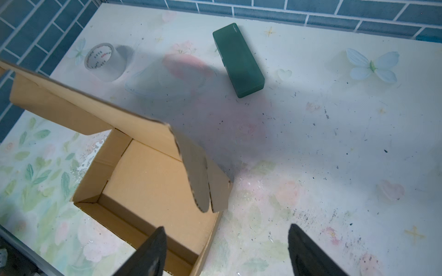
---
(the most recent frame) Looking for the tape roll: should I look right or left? left
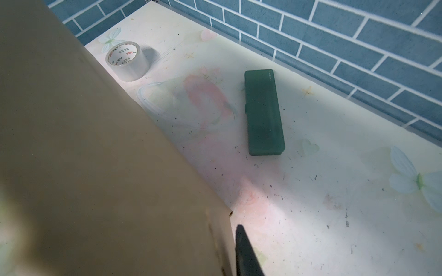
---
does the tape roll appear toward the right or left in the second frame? left
